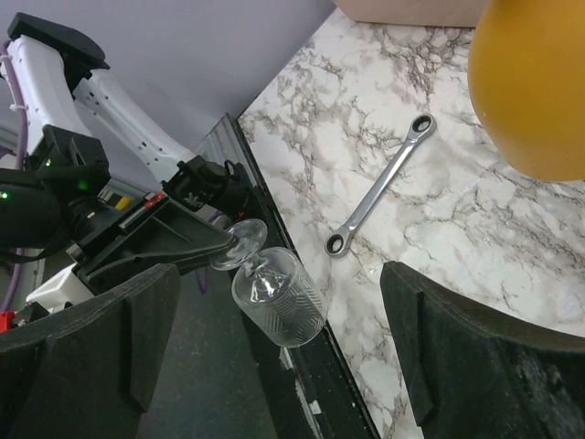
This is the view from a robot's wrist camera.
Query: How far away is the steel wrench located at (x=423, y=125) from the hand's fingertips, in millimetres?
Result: It's 411 mm.
